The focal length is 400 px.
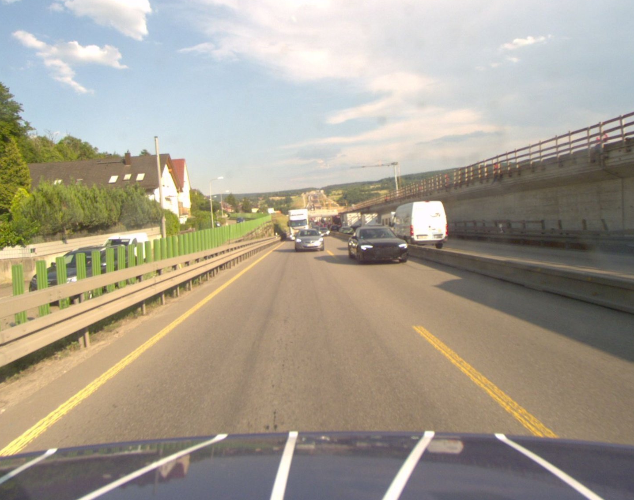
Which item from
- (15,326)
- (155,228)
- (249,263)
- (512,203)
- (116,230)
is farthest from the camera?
(155,228)

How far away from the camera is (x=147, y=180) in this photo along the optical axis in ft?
146

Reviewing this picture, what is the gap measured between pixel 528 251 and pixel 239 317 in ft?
55.9

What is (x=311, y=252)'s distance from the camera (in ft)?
82.4

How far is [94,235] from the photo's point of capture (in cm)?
2377

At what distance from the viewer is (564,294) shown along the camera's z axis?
807cm

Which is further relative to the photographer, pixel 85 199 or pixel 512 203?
pixel 512 203

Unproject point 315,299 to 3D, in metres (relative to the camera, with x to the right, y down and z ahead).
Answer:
(-0.08, 1.09, 9.05)

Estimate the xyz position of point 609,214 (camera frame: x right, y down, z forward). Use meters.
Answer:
(15.19, -1.89, 21.88)

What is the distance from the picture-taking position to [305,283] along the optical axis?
11693 millimetres

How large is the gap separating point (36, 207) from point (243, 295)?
590 inches

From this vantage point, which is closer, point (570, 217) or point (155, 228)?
point (570, 217)

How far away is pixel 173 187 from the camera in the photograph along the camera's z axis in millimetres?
52938

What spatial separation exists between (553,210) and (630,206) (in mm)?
5901

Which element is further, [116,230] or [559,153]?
[116,230]

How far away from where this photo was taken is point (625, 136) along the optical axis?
742 inches

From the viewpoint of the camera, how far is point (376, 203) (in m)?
79.8

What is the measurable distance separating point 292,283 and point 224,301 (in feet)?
9.69

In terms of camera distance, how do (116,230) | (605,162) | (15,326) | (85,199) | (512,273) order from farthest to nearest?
(116,230)
(85,199)
(605,162)
(512,273)
(15,326)

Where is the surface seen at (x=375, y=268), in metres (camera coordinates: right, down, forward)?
(2.07, 0.66, 14.97)

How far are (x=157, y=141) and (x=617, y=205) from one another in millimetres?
32358

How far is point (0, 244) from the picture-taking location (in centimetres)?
1744

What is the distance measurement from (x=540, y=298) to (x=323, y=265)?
911cm
